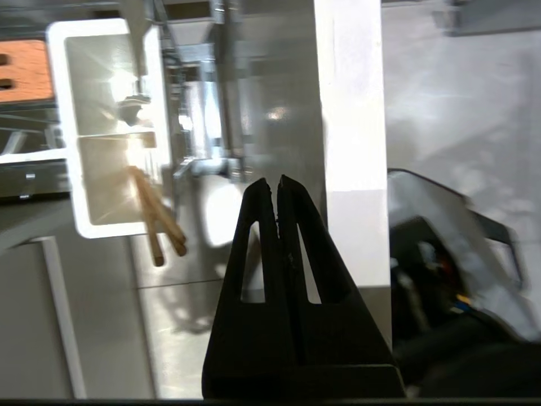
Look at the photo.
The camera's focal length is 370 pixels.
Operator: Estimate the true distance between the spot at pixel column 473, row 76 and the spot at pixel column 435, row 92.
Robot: 9.9 cm
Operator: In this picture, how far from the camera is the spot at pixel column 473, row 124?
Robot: 96.8 cm
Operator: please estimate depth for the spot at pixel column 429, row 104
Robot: 94.7 cm
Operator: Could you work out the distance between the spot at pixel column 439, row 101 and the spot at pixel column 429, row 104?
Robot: 2.5 cm
